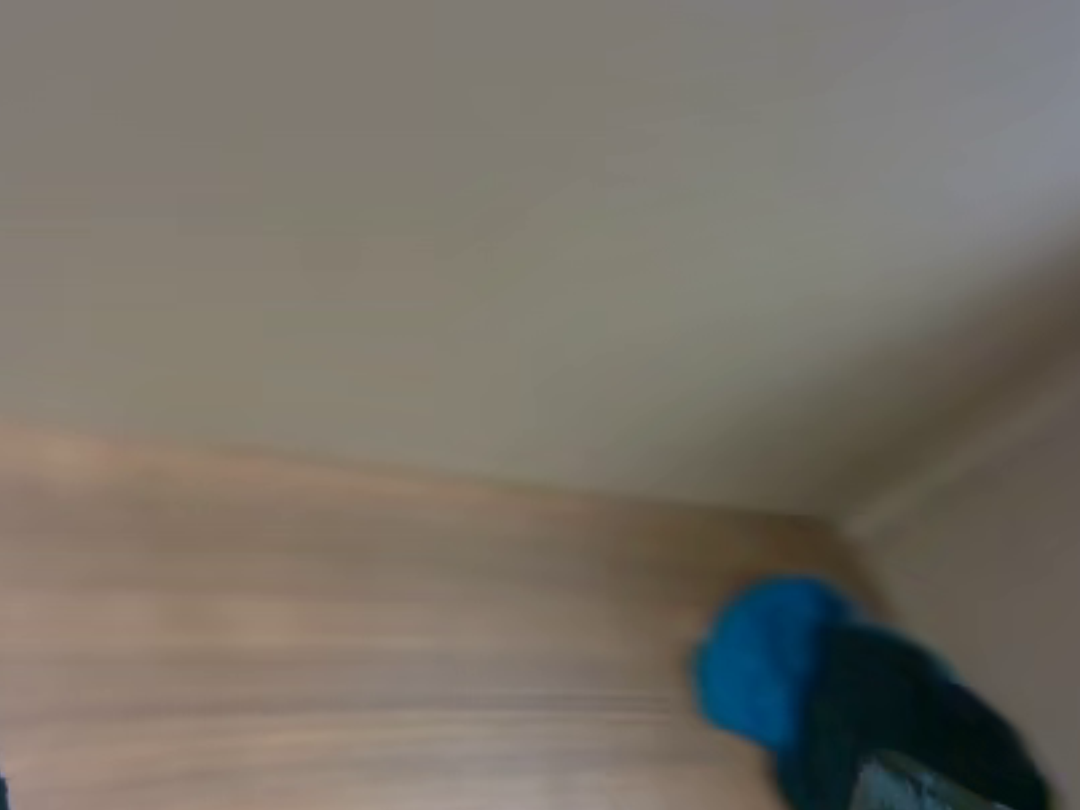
For this image, determine the depth of the blue garment located at x=759, y=655. I need it in centimeters. Digits only.
84.2

width of the blue garment located at x=759, y=655 (centimeters)? Digits only.
10.2

